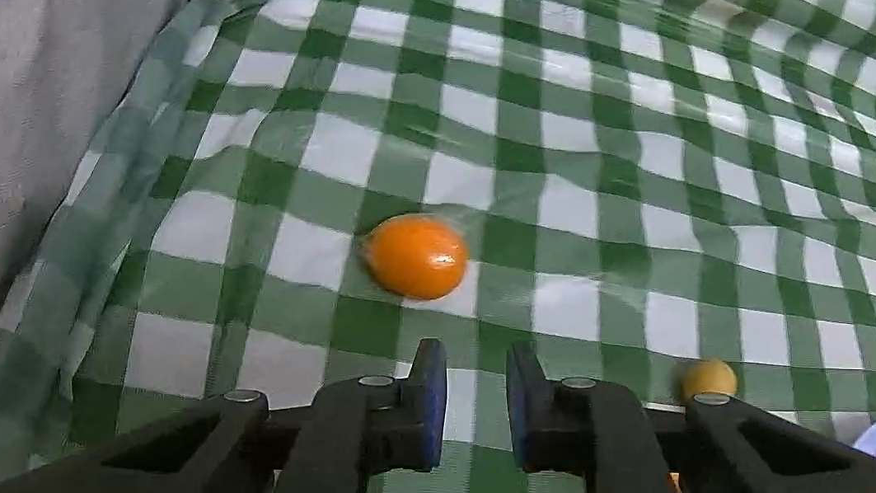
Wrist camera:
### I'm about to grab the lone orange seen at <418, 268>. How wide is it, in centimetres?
Approximately 4.5 cm.

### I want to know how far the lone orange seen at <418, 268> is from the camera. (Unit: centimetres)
Approximately 24.5 cm.

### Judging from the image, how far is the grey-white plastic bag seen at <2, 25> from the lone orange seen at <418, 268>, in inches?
Approximately 7.3 in.

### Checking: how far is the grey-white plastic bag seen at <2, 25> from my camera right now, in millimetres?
Approximately 151 mm.

